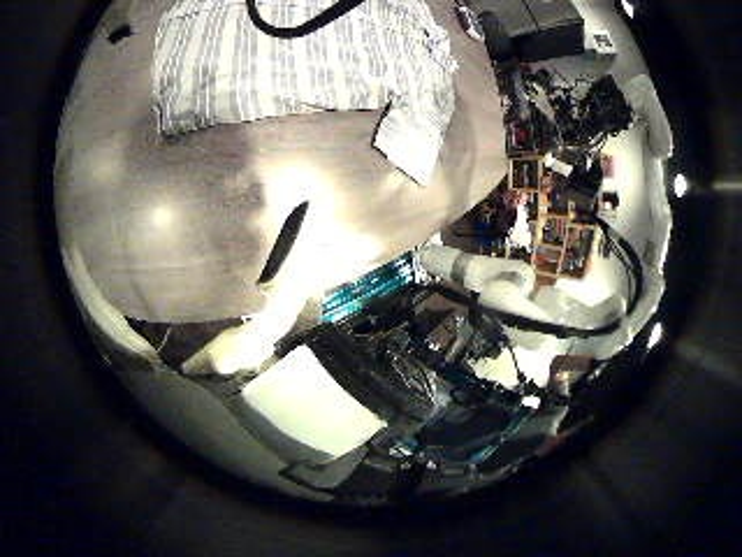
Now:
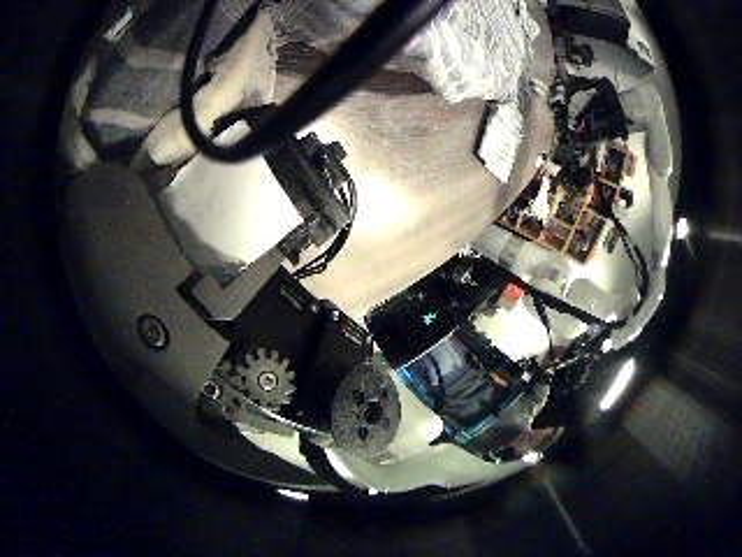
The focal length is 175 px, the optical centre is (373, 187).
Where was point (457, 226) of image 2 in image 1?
[376, 232]
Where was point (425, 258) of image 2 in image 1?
[343, 259]
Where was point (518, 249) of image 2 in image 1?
[466, 263]
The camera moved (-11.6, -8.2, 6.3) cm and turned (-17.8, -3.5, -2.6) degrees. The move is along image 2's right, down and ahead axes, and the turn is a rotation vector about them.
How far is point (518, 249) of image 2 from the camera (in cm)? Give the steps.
In image 1: (466, 263)
Lens distortion: too large to triangulate
Depth: about 34.8 cm
